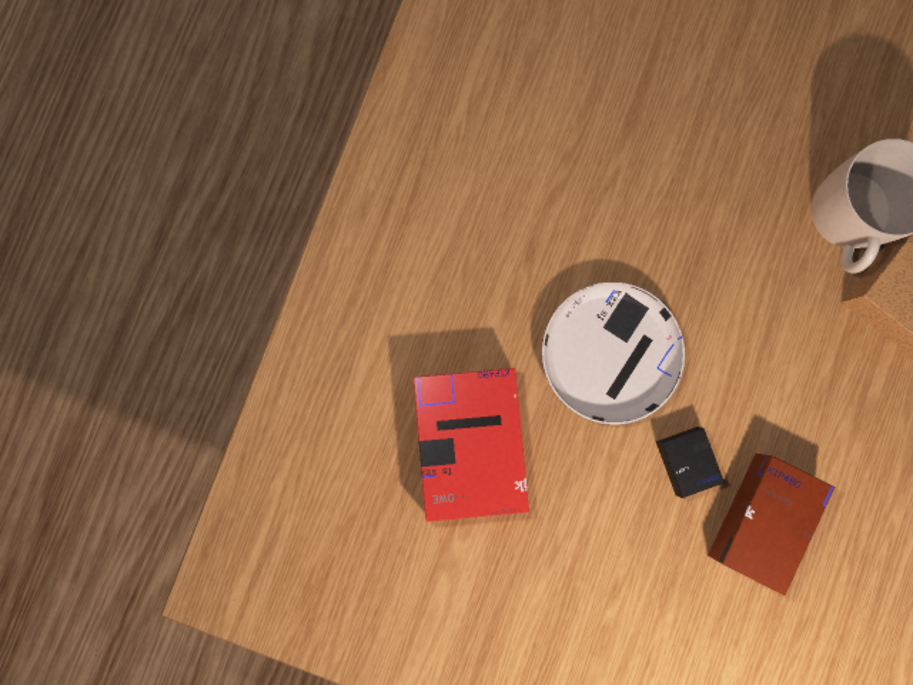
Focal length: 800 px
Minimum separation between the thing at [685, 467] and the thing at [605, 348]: 28 mm
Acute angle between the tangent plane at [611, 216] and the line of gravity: 90°
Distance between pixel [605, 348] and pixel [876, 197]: 311 mm
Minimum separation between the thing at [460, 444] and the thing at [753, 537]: 181 mm
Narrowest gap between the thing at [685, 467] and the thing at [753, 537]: 22 mm
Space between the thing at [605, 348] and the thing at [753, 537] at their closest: 103 mm
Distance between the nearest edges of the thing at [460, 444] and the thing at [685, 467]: 132 mm
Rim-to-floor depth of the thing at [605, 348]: 19 mm
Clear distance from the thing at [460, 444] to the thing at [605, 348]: 28 mm
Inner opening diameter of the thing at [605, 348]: 133 mm
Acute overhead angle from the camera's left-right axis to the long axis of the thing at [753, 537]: 63°
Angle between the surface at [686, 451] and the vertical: 90°
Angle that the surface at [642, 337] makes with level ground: 0°
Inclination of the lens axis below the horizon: 85°
